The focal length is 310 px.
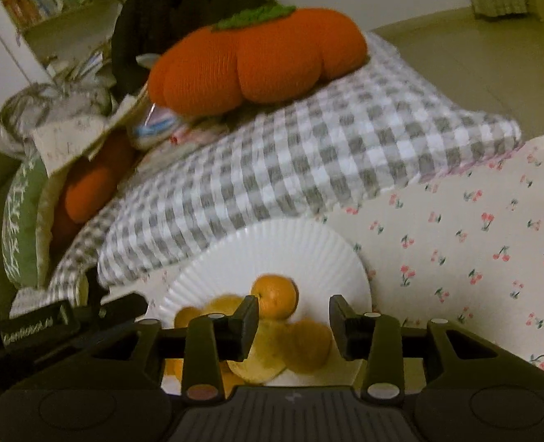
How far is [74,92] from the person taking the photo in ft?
2.787

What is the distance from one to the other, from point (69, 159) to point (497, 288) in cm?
66.3

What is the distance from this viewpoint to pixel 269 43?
0.358 m

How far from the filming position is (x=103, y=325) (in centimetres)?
16.7

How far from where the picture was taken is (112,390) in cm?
5.2

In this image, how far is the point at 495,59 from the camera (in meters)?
1.033

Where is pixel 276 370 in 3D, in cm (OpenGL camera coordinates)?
(0.2, -9.9, -18.8)

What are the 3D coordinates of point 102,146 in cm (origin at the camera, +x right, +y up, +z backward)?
(-36.3, 16.0, -56.9)

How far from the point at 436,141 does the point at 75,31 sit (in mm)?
2108

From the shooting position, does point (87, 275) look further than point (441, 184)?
Yes

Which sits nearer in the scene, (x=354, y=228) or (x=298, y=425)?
(x=298, y=425)

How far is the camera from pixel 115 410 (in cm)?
4.6

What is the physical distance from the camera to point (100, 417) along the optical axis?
0.043 metres

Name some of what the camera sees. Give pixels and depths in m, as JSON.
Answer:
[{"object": "mandarin", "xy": [276, 295], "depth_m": 0.230}, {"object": "blurred brownish fruit", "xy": [307, 347], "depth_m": 0.185}, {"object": "cherry-print sheet", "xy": [501, 260], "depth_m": 0.187}]

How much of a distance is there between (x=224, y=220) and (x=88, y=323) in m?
0.216

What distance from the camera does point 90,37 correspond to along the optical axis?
1507mm

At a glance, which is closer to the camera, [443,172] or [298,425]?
[298,425]

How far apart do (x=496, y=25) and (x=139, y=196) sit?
2172 mm
